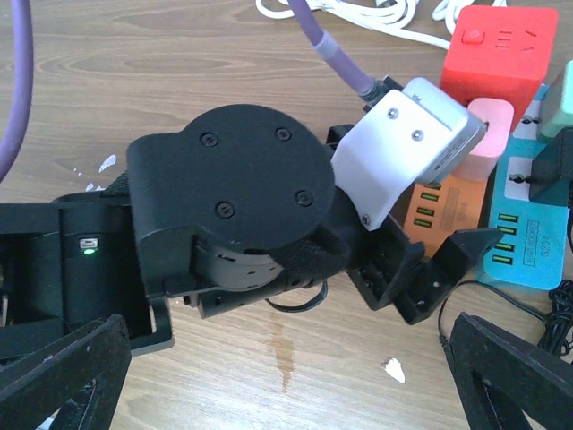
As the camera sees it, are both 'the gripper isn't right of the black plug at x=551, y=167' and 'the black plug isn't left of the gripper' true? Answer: yes
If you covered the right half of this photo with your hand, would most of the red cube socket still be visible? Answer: no
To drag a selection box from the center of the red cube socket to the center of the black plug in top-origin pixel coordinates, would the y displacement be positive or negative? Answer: positive
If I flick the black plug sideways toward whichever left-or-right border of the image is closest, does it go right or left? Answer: right
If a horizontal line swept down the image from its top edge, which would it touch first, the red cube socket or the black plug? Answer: the red cube socket
